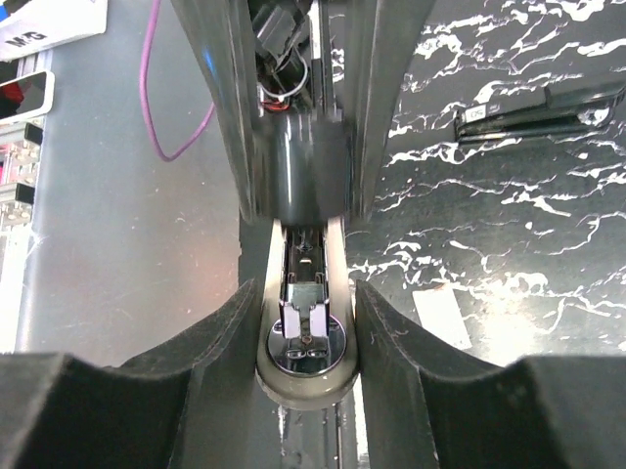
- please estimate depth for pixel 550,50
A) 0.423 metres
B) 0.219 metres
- A)
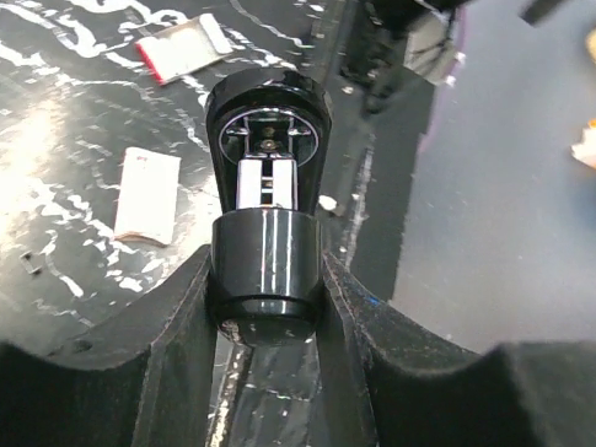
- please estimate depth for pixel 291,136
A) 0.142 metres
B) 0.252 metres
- A)
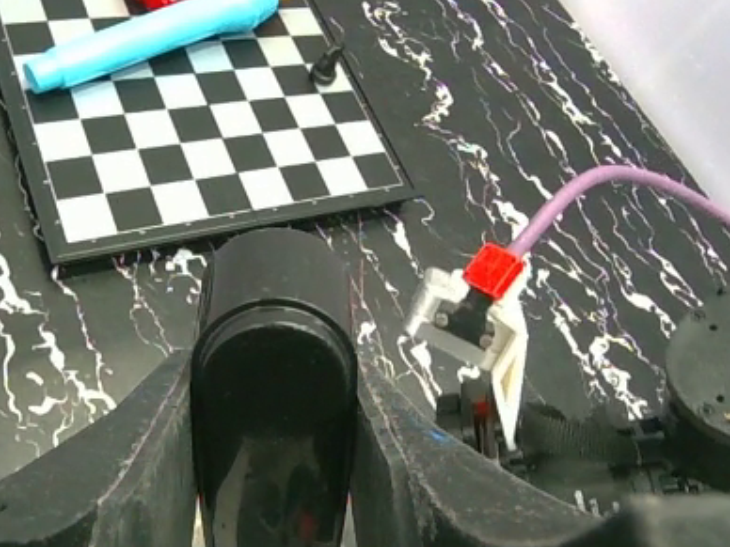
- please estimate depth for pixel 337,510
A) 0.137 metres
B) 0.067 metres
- A)
